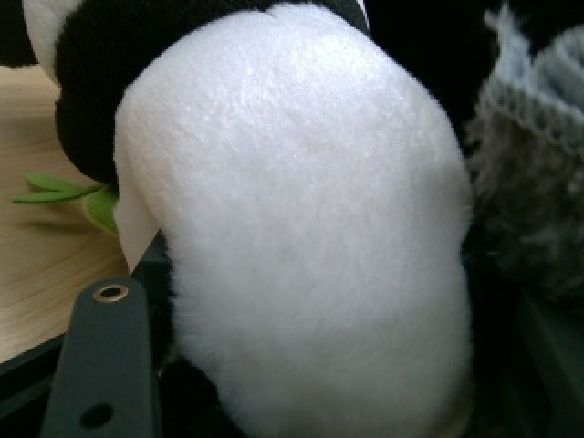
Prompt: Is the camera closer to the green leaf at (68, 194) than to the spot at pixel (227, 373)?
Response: nope

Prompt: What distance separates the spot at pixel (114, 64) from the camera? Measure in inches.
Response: 4.3 inches

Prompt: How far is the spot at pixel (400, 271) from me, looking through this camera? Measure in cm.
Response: 7.4 centimetres

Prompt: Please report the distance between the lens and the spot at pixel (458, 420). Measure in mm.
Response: 77 millimetres

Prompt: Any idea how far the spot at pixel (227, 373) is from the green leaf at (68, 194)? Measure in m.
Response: 0.143 metres

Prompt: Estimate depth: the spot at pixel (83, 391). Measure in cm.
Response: 4.9 centimetres

